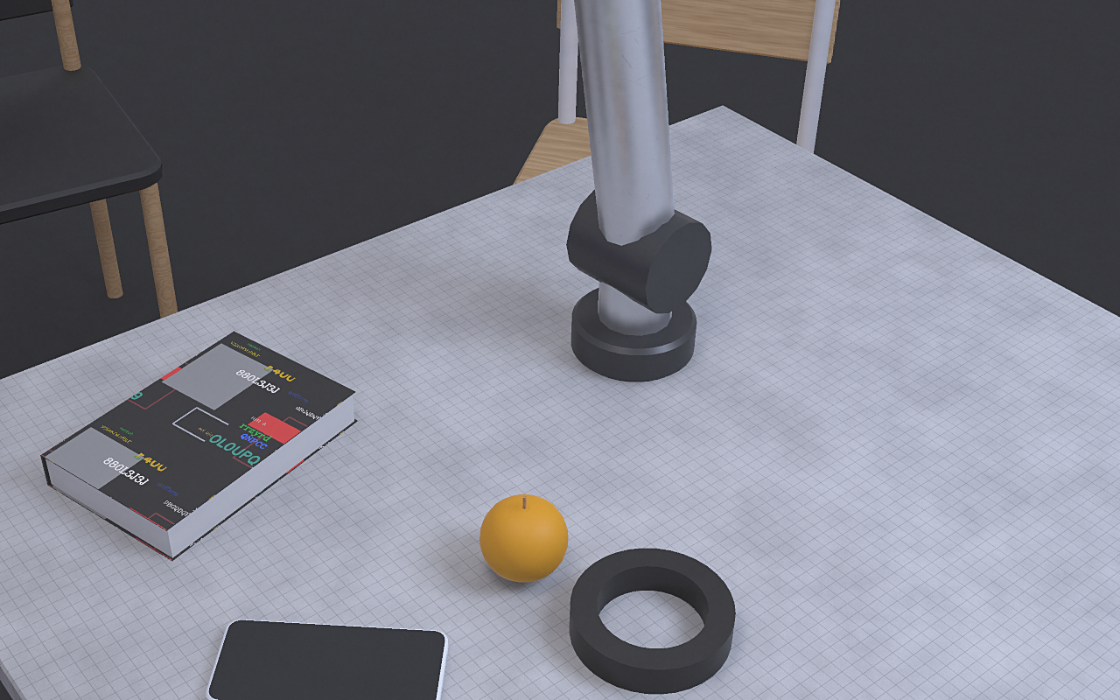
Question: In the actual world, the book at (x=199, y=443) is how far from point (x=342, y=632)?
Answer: about 211 mm

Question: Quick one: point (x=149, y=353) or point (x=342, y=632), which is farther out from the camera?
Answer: point (x=149, y=353)

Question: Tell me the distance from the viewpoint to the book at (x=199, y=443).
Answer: about 1111 mm

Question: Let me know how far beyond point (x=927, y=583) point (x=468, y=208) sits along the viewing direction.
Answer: about 401 mm

